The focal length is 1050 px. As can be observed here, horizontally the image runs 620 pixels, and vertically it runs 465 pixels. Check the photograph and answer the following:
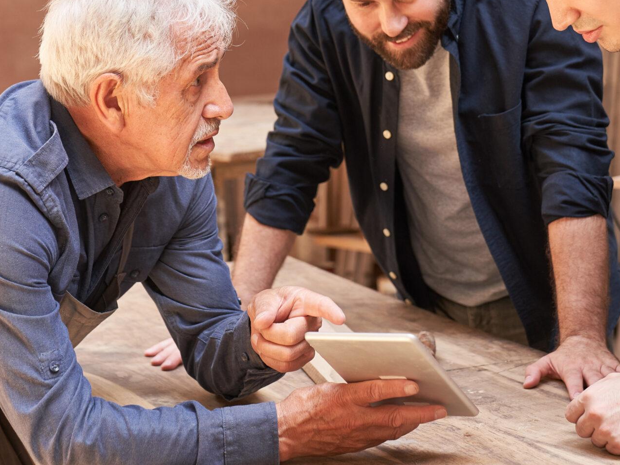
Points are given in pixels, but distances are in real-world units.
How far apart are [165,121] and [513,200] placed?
0.98 metres

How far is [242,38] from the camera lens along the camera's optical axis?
4740 millimetres

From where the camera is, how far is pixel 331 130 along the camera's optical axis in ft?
8.30

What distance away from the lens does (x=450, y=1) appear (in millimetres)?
2279

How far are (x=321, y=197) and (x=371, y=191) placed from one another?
245 centimetres

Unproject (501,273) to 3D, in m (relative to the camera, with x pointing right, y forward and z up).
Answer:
(0.44, 2.43, -0.10)

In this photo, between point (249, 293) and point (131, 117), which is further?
point (249, 293)

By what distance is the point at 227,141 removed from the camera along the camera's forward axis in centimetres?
388

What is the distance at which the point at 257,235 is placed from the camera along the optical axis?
247 centimetres

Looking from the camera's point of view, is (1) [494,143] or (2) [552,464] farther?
(1) [494,143]

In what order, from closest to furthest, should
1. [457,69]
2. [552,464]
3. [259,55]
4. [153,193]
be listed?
[552,464], [153,193], [457,69], [259,55]

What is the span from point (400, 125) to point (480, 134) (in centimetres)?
20

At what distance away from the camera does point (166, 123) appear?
169 cm

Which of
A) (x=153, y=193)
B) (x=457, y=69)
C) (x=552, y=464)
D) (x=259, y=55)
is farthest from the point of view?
(x=259, y=55)

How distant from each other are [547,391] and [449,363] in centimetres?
23

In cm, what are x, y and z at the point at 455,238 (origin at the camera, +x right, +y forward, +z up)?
(35, 252, -1)

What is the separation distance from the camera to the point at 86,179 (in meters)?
1.72

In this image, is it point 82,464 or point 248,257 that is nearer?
point 82,464

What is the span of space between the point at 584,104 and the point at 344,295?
722 millimetres

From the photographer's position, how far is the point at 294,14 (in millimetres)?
4788

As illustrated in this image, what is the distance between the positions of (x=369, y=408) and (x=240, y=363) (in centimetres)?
35

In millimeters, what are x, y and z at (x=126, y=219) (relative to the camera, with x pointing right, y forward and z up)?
(-316, 1871, 24)

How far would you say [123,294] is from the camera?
91.5 inches
